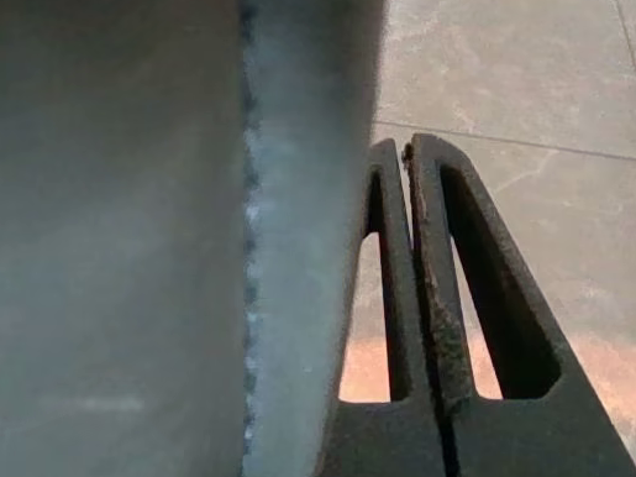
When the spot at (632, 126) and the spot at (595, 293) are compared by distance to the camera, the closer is the spot at (595, 293).
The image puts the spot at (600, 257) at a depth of 1141 mm.
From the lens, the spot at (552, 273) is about 1108 mm away.
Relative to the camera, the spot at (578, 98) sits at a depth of 1393 mm.
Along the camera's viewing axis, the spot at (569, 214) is 1198 mm out.
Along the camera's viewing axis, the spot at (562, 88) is 1413 mm out.
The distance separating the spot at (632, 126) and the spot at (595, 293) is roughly 405 mm.
